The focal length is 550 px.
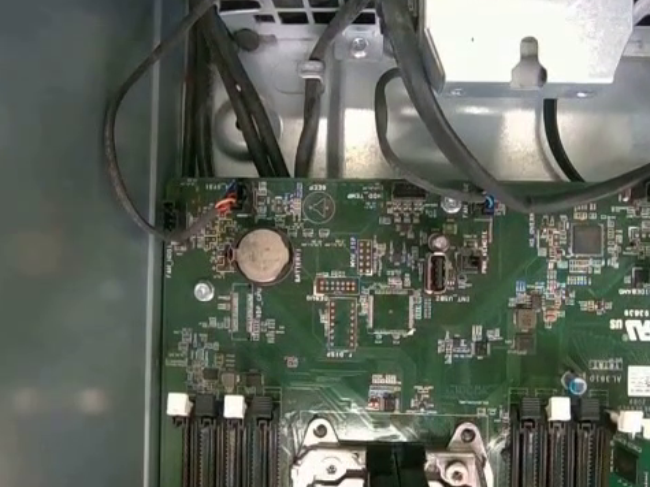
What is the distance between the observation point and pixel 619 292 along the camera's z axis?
196mm

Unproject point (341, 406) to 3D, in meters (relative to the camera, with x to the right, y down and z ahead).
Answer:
(0.006, 0.062, 0.205)

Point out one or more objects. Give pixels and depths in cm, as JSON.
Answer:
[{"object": "coin battery", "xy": [262, 257], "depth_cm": 20.6}]

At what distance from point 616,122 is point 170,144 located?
0.179 m

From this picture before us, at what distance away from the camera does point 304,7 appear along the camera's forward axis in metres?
0.206

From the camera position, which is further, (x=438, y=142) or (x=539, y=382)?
(x=539, y=382)

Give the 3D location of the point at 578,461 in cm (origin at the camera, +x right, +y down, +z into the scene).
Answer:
(9.4, 8.1, 19.1)

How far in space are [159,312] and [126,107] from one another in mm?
77

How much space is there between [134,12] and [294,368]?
0.462ft

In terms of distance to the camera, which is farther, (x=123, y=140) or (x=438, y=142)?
(x=123, y=140)

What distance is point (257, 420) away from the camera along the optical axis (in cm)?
19.9

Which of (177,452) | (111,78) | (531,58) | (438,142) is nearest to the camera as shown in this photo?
(531,58)

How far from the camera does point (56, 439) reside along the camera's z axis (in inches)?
6.00

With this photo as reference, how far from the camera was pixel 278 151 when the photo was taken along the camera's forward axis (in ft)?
0.734

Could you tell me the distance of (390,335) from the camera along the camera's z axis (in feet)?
0.671

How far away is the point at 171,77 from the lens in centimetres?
22.2

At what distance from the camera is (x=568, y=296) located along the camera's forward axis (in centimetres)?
19.8

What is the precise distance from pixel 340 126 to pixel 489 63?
10.6 centimetres
